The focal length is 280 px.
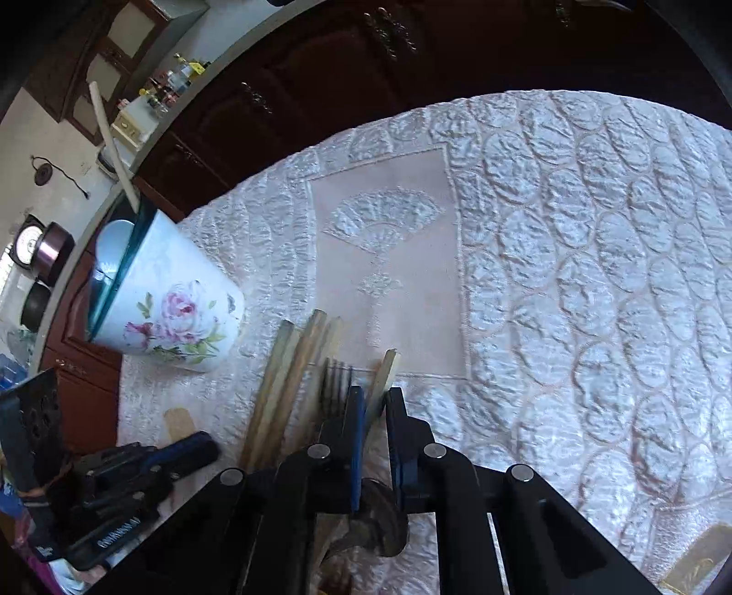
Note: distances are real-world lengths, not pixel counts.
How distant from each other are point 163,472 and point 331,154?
24.2 centimetres

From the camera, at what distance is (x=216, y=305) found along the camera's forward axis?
0.20 meters

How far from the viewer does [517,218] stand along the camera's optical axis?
12.8 centimetres

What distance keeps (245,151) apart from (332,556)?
1.06m

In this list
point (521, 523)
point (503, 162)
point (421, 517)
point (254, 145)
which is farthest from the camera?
point (254, 145)

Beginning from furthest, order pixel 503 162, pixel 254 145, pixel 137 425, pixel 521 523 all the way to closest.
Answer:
1. pixel 254 145
2. pixel 137 425
3. pixel 503 162
4. pixel 521 523

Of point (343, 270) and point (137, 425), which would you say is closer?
point (343, 270)

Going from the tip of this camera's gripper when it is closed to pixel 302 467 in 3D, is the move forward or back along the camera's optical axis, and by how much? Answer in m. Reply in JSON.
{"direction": "back", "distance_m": 0.056}

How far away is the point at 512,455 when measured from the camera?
0.320ft

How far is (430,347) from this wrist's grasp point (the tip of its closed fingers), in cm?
3.9

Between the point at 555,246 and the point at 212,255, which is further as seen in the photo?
the point at 212,255

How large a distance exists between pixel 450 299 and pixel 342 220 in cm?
9.2

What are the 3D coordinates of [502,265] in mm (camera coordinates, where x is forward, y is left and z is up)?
(130, -68, 30)

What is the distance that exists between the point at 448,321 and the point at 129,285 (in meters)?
0.19

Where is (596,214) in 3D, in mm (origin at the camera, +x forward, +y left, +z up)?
(105, -122, 59)

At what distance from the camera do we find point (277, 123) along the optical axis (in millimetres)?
669

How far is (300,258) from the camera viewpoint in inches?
7.75

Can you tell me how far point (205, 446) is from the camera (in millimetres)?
155

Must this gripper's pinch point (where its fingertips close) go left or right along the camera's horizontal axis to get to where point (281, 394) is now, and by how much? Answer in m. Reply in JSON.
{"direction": "left", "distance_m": 0.054}

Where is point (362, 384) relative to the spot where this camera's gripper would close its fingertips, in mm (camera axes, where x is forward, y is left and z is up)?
(15, 5, 6)

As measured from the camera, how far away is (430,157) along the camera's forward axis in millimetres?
143

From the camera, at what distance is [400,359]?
14.0 cm

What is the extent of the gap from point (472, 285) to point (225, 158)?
3.471ft

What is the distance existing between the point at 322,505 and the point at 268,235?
204 millimetres

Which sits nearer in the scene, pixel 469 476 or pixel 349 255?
pixel 469 476

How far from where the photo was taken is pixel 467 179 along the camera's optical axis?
0.14 m

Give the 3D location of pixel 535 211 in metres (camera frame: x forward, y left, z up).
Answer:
(0.122, -0.088, 0.060)
